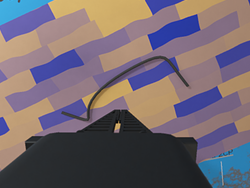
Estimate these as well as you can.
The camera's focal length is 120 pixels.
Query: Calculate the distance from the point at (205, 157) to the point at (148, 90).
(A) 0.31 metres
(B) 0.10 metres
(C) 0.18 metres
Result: (C)
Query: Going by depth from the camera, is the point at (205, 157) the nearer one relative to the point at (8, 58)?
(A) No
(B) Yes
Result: (A)
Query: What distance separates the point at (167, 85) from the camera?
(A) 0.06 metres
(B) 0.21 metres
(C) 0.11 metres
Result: (B)
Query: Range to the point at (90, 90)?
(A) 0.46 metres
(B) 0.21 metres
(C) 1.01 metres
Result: (B)
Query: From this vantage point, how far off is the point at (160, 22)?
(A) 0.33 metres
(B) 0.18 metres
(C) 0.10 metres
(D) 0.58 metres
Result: (B)
